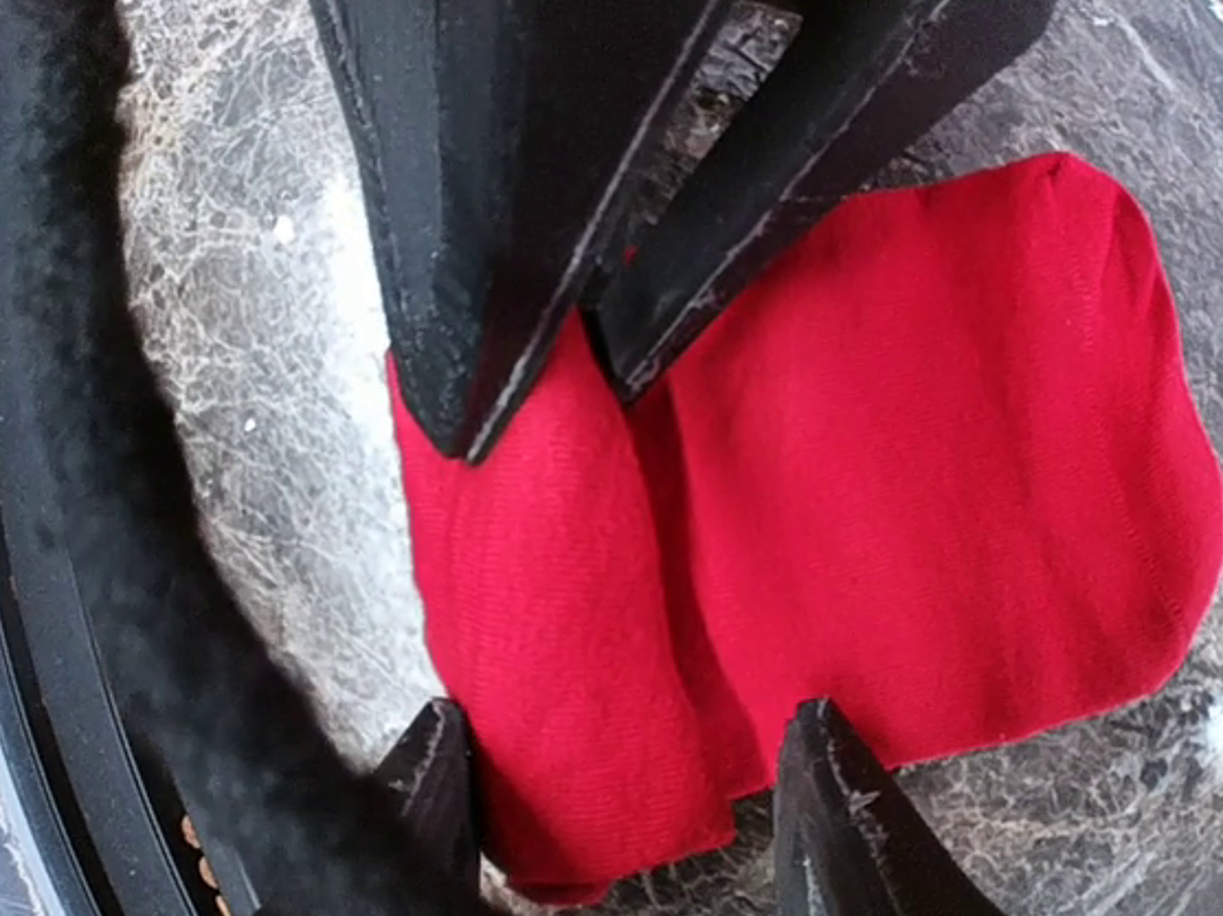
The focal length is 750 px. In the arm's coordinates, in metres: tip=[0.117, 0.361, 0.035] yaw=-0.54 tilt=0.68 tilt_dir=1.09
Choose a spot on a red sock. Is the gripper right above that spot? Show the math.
Red sock: pixel (918, 495)
Going straight down, the gripper lands at: (631, 744)
Offset right in the image ≈ 0.038 m
Offset up in the image ≈ 0.028 m
Image right, in the arm's axes = (cos(yaw), sin(yaw)) = (cos(-0.54), sin(-0.54)) = (0.858, -0.514)
Image up, in the arm's axes = (-sin(yaw), cos(yaw)) = (0.514, 0.858)
Move = offset right × image right + offset up × image up = 0.038 × (0.858, -0.514) + 0.028 × (0.514, 0.858) = (0.047, 0.004) m
New position = tip + move = (0.117, 0.361) + (0.047, 0.004) = (0.164, 0.365) m
Distance to move = √(0.047² + 0.004²) = 0.047 m
Lined up (within 0.02 m)? 0.047 ≥ 0.02, so no
